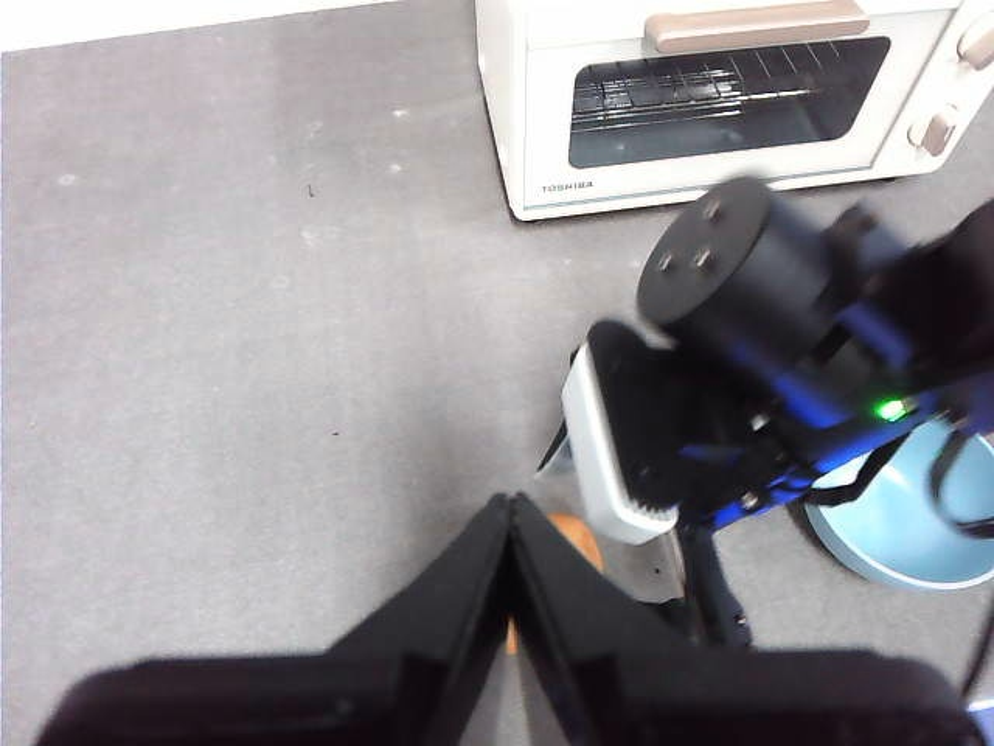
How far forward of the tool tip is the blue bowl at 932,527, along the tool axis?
about 27.1 centimetres
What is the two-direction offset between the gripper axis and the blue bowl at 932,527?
right 26.0 centimetres, down 17.0 centimetres
